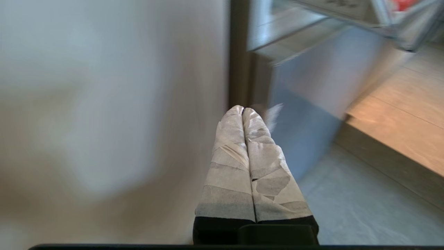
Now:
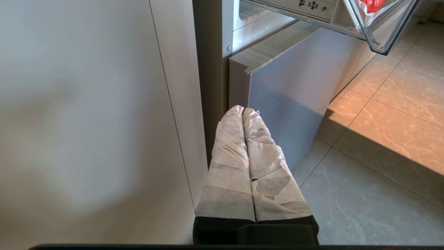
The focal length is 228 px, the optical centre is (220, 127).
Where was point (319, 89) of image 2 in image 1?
[341, 90]
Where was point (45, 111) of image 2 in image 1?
[93, 85]
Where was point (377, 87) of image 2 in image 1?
[402, 95]
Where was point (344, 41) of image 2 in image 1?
[369, 43]
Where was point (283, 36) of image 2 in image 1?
[308, 33]
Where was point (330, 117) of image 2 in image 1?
[348, 122]
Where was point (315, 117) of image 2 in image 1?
[332, 120]
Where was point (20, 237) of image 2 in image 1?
[61, 198]
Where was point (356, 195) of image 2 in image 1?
[371, 202]
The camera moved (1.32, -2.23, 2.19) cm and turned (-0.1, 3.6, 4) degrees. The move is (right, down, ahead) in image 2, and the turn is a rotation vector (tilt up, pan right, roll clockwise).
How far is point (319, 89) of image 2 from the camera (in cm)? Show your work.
In image 1: (341, 90)
Lens distortion: small
Corrected for the turn = (341, 90) rotated by (0.1, -3.6, -4) degrees = (320, 83)
Disparity in y = 83 − 89 = -6 px, too small to triangulate
Depth by eye ≈ 72.9 cm
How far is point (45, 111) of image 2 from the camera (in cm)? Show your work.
In image 1: (93, 85)
Lens distortion: small
Corrected for the turn = (93, 85) rotated by (0.1, -3.6, -4) degrees = (71, 93)
Disparity in x = 71 − 45 = 26 px
Pixels from centre = 71 − 220 = -149 px
Depth = (focal length × move right − pixels from centre × move ahead) / disparity = (228 × 1.32 − (-149) × 2.19) / 26 = (300.96 − (-326.31)) / 26 = 627.27 / 26 = 24.1 cm
